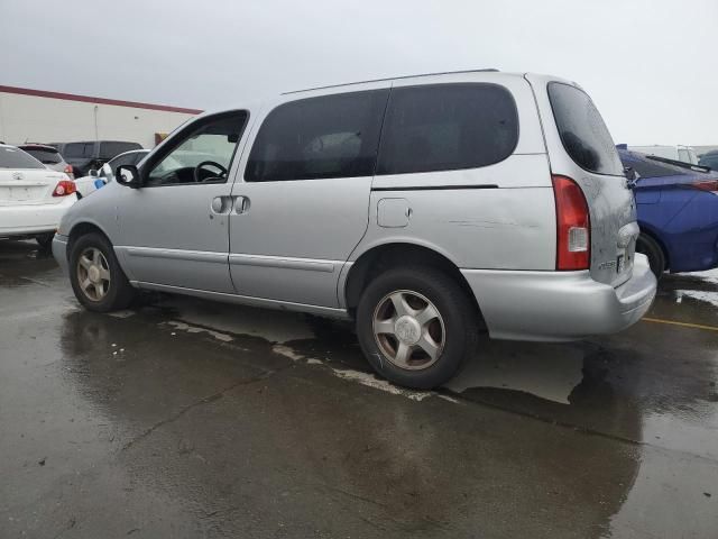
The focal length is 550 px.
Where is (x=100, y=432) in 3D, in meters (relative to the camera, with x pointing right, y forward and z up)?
(-1.35, 2.88, -0.85)

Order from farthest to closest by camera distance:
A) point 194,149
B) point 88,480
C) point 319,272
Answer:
point 194,149 → point 319,272 → point 88,480

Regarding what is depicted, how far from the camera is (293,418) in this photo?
10.0 ft

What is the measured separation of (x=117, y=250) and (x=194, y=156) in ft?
3.54

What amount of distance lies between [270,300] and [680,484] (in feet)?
8.70

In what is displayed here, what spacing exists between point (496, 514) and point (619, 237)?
1.82 meters

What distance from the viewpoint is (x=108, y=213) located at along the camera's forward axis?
4.78 meters

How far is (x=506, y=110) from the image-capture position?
3055 mm

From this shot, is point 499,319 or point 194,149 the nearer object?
point 499,319

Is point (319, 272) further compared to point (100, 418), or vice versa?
point (319, 272)

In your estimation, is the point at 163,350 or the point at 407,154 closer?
the point at 407,154

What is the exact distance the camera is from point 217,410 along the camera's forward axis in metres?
3.14

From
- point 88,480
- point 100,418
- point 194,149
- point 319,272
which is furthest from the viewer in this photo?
point 194,149

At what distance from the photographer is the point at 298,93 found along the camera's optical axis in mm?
3873

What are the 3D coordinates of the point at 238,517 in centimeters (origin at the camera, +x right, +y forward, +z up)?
(-49, 222, -100)

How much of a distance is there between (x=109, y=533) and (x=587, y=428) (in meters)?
2.36

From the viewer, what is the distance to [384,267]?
3.50 meters

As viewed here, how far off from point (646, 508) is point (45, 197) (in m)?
7.69

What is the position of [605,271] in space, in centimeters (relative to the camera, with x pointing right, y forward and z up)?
(136, 305, -1)

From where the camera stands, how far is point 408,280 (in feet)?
10.7

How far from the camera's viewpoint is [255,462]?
8.60 feet

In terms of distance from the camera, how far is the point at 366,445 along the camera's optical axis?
278 cm

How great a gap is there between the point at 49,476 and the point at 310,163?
2.27m
